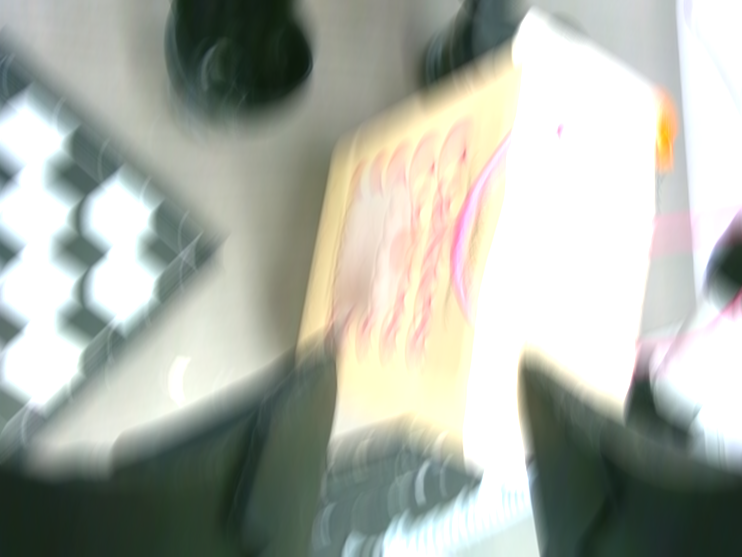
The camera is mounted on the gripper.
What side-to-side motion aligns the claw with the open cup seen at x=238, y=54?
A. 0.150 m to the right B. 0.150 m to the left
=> B
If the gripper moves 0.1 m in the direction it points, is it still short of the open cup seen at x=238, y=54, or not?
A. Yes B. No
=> A
